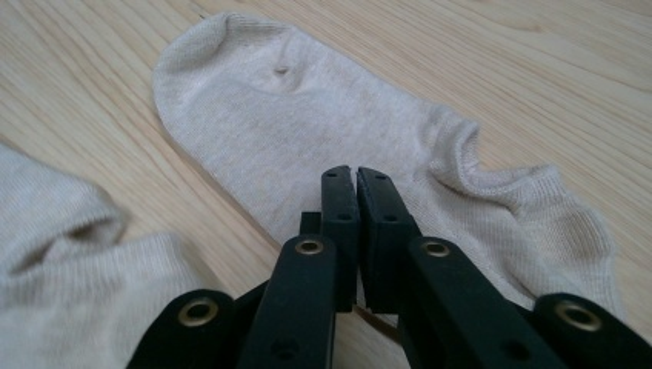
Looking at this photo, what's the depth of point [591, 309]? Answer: From the viewpoint of this photo, point [591, 309] is 57 mm away.
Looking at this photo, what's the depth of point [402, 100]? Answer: From the viewpoint of this photo, point [402, 100] is 135 mm away.
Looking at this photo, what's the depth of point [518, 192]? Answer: From the viewpoint of this photo, point [518, 192] is 104 mm away.
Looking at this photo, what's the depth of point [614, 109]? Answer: From the viewpoint of this photo, point [614, 109] is 143 mm away.
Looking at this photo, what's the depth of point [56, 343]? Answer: From the viewpoint of this photo, point [56, 343] is 89 mm away.
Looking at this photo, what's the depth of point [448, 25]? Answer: From the viewpoint of this photo, point [448, 25] is 162 mm away.
